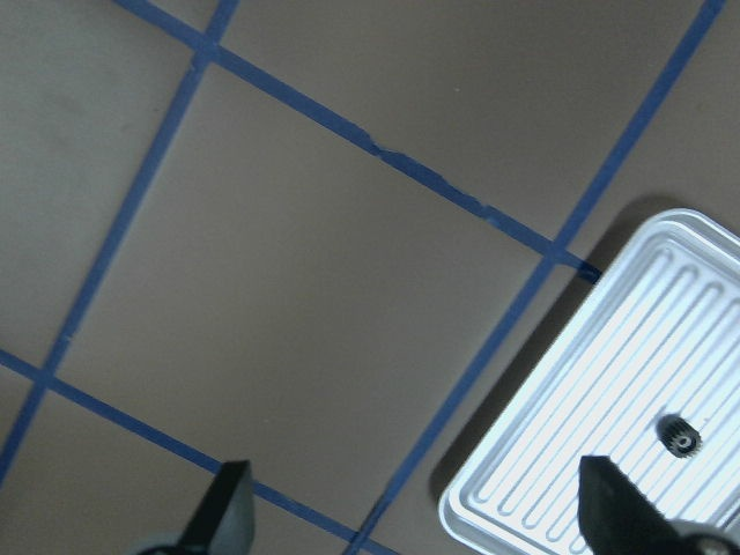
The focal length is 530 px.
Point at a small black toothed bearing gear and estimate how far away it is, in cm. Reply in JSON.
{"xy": [682, 439], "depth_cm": 35.3}
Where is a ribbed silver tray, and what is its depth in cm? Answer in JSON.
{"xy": [649, 349], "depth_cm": 34.3}
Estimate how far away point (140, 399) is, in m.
0.36
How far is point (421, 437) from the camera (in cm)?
36.2
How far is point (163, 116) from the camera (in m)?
0.32
